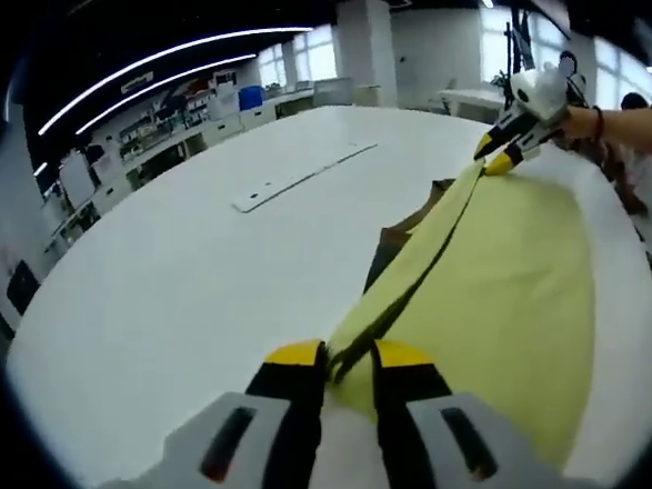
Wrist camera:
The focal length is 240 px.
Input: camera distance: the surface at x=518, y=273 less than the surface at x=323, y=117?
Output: yep
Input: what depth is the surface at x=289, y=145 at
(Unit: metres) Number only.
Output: 0.529
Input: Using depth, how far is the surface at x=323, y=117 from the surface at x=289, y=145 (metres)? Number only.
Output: 0.332
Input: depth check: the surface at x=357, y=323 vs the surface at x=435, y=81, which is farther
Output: surface at x=435, y=81
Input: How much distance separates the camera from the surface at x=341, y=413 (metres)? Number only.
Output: 0.111
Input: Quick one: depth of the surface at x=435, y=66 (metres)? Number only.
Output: 3.049
